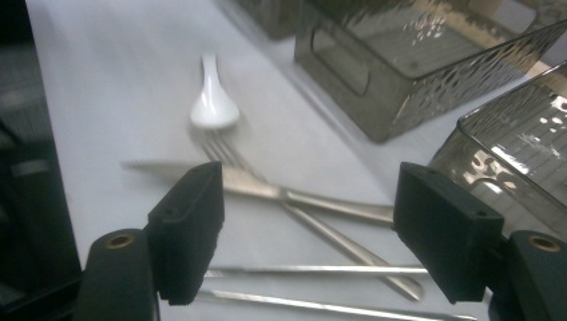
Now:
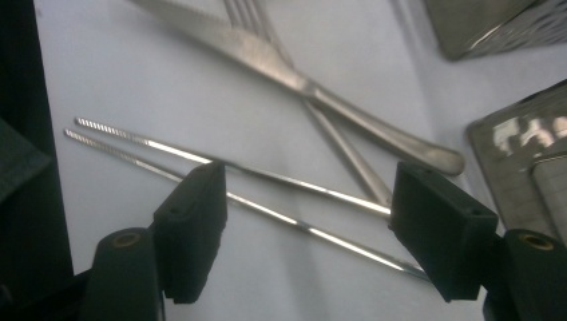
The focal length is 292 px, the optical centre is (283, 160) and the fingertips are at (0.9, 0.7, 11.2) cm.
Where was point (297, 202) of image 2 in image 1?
[301, 286]
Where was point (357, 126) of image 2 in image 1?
[329, 210]
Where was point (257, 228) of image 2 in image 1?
[276, 320]
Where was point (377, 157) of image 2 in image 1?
[353, 229]
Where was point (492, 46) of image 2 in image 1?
[404, 125]
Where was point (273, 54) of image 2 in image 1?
[249, 176]
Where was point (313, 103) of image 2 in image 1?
[289, 203]
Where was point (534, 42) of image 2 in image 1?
[430, 115]
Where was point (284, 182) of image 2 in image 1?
[285, 272]
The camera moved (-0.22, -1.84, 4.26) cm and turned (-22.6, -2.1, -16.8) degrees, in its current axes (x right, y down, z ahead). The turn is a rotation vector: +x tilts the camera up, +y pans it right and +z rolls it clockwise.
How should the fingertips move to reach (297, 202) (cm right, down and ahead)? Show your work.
Match in image 1: (301, 286)
Lens distortion: small
Corrected for the turn = (301, 286) rotated by (22.6, 2.1, 16.8) degrees = (292, 167)
Parallax in y = 167 - 202 = -35 px
Pixels from centre = 167 - 160 = 7 px
Depth = (focal length × move down - pixels from centre × move ahead) / parallax = (292 × (-1.84) - 7 × 4.26) / (-35) = (-537.28 - 29.82) / (-35) = -567.1 / (-35) = 16.2 cm
Right of the camera = (x - centre x) × depth / focal length = (297 - 283) × 16.2 / 292 = 0.8 cm
Down from the camera = (y - centre y) × depth / focal length = (202 - 160) × 16.2 / 292 = 2.3 cm
Offset = (right, down, depth) - fingertips = (0.8, 2.3, 16.2) - (0.9, 0.7, 11.2) = (-0.1, 1.6, 5.0) cm
Is that point where the fingertips would close? no
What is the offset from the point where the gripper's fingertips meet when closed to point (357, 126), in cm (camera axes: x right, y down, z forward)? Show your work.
Match in image 1: (329, 210)
Lens distortion: small
Corrected for the turn = (329, 210) rotated by (22.6, 2.1, 16.8) degrees = (341, 108)
Parallax in y = 108 - 126 = -18 px
Pixels from centre = 108 - 160 = -52 px
Depth = (focal length × move down - pixels from centre × move ahead) / parallax = (292 × (-1.84) - (-52) × 4.26) / (-18) = (-537.28 - (-221.52)) / (-18) = -315.76 / (-18) = 17.5 cm
Right of the camera = (x - centre x) × depth / focal length = (357 - 283) × 17.5 / 292 = 4.4 cm
Down from the camera = (y - centre y) × depth / focal length = (126 - 160) × 17.5 / 292 = -2.0 cm
Offset = (right, down, depth) - fingertips = (4.4, -2.0, 17.5) - (0.9, 0.7, 11.2) = (3.5, -2.7, 6.3) cm
Is that point where the fingertips would close? no
